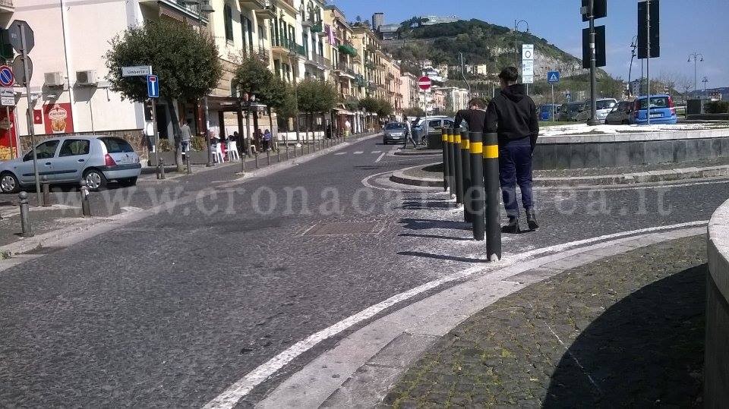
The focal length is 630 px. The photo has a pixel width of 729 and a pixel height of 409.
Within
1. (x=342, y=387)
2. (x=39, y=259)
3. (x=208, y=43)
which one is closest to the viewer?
(x=342, y=387)

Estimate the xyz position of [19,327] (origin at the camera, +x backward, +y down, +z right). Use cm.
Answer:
(-498, 97, -271)

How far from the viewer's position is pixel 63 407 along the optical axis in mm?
3404

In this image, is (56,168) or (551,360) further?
(56,168)

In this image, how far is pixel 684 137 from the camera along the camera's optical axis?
13062mm

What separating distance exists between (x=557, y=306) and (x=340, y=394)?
190 centimetres

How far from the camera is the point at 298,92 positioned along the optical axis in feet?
155

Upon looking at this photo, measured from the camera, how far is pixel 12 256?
8289mm

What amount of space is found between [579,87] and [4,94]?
7680 centimetres

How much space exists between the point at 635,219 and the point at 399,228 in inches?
119

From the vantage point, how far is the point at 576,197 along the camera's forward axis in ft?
34.0

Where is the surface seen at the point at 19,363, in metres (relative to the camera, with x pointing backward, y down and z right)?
(-4.13, 1.04, -2.25)

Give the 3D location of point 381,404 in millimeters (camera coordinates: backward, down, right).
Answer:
(-3145, 993, 85)

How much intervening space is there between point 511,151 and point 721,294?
5.36 m

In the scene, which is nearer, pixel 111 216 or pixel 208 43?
pixel 111 216

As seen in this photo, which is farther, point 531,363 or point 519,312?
point 519,312

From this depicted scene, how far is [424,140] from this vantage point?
35344 mm

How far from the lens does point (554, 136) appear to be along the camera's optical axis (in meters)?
13.4

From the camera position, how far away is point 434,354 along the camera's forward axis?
3.74 metres

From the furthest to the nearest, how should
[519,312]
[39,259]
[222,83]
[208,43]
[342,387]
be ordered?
[222,83]
[208,43]
[39,259]
[519,312]
[342,387]

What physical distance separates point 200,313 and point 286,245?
2.85m

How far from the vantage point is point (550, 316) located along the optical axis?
4.23m

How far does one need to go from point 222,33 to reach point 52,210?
26.5 meters
